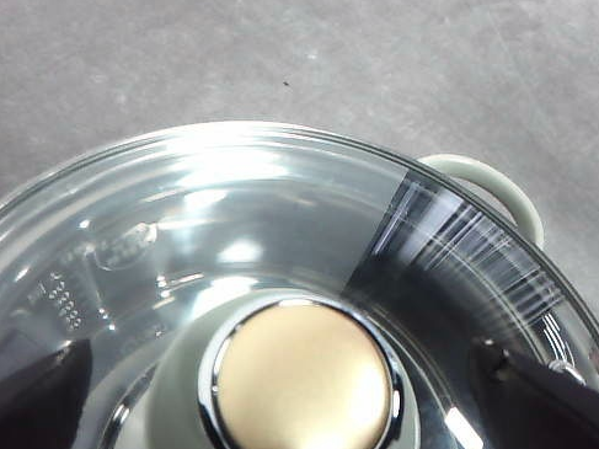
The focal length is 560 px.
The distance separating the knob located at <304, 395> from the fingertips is 0.5 inches.
